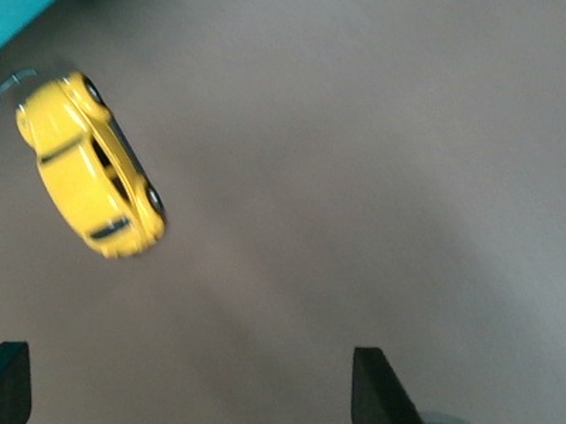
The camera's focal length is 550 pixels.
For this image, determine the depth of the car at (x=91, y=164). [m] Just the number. 0.276
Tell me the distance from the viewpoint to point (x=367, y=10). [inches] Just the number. 11.2
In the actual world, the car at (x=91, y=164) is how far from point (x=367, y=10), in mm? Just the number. 165
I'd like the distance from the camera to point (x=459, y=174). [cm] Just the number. 30.7
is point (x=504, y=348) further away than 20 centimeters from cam Yes
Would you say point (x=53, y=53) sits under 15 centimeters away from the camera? No
